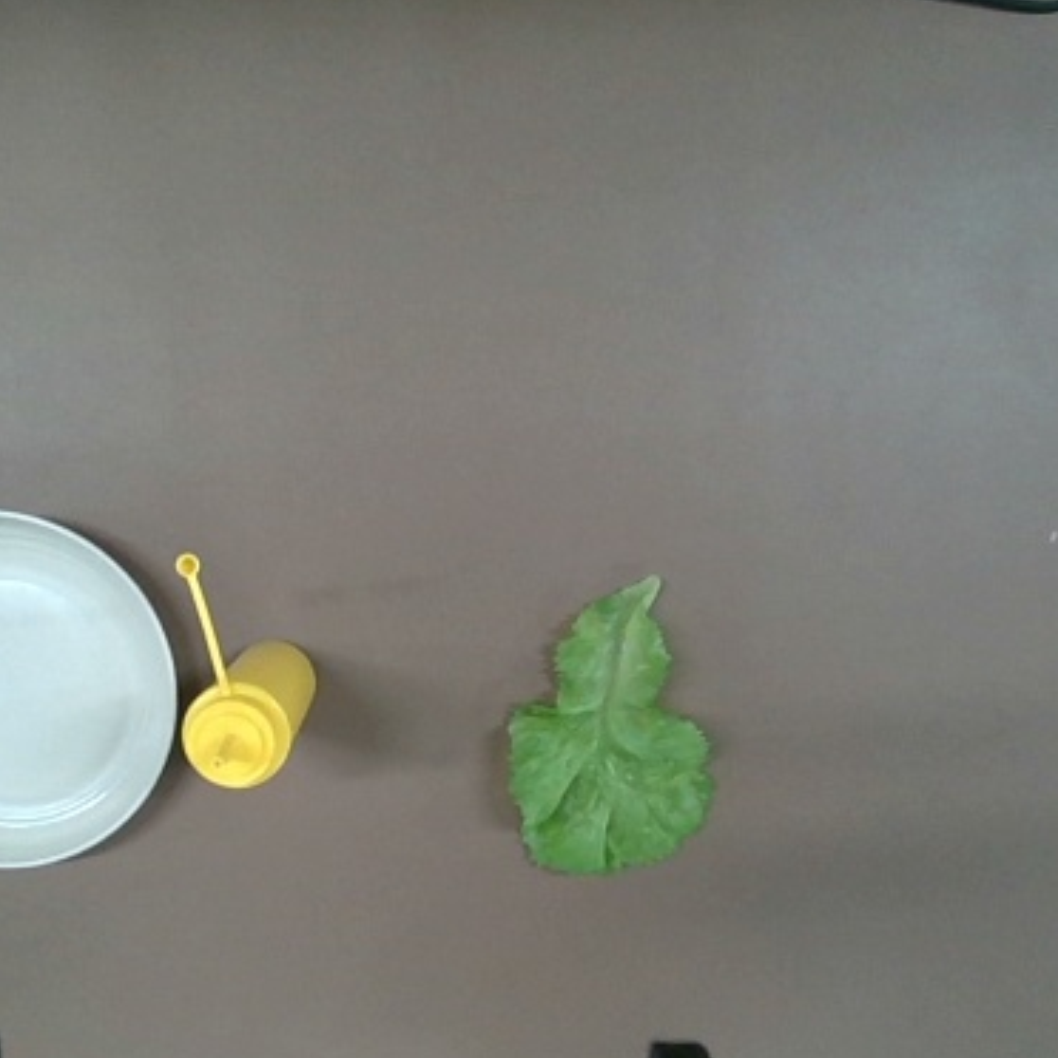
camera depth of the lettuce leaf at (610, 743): 24 in
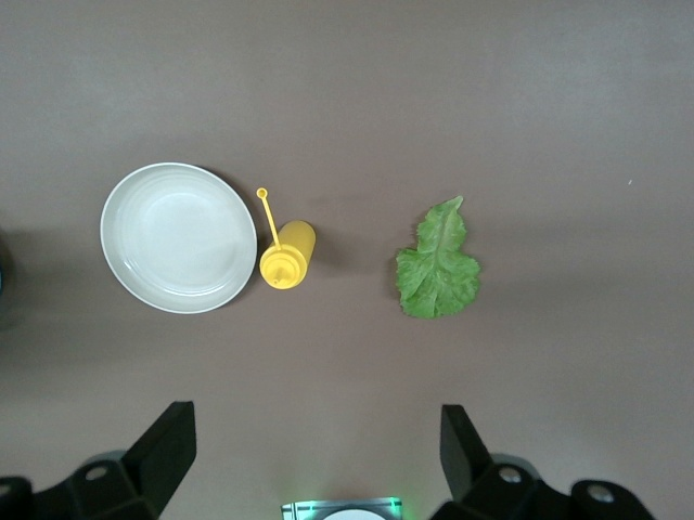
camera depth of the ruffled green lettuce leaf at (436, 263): 22 in
